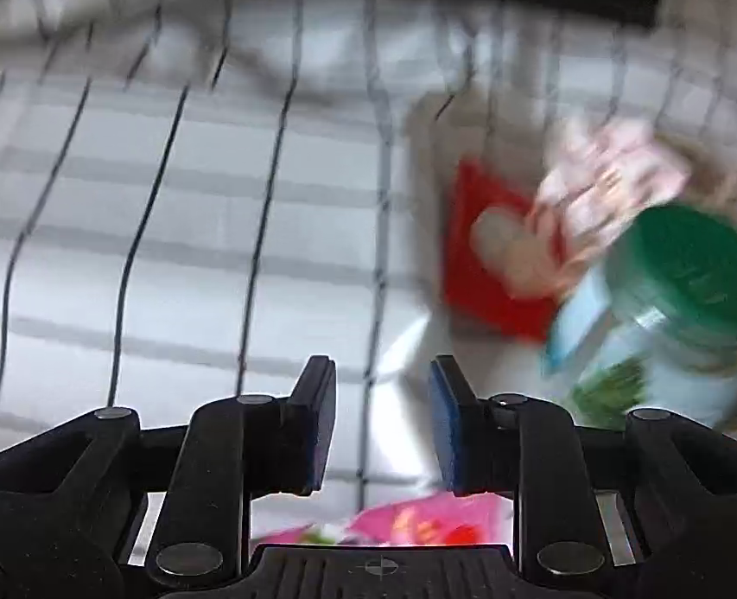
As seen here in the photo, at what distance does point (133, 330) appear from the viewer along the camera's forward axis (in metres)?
0.218

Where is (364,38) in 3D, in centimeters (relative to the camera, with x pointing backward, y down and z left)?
(-36.0, -15.4, 0.3)

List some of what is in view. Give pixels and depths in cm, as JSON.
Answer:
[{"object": "pink packet", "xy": [421, 522], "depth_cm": 19.1}, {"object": "red packet", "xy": [494, 267], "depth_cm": 29.7}, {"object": "green-lidded jar", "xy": [680, 319], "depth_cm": 19.7}]

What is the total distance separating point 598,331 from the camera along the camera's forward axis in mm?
226

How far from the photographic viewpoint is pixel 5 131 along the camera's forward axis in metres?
0.246

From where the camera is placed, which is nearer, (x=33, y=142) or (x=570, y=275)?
(x=33, y=142)

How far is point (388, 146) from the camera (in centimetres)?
27.3

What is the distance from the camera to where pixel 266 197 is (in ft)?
0.808

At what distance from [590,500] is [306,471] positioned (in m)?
0.049

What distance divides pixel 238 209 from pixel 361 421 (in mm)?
92

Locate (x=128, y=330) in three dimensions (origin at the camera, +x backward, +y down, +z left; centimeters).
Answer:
(-21.8, 1.2, 8.5)

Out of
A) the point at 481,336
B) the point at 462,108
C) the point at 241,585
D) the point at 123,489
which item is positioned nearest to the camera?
the point at 241,585

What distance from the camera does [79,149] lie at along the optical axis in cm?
24.6

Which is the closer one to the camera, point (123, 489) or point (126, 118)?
point (123, 489)

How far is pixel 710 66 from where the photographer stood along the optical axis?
1.289 ft

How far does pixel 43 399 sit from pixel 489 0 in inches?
11.35

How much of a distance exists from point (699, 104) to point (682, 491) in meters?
0.415

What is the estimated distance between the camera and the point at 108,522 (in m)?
0.076
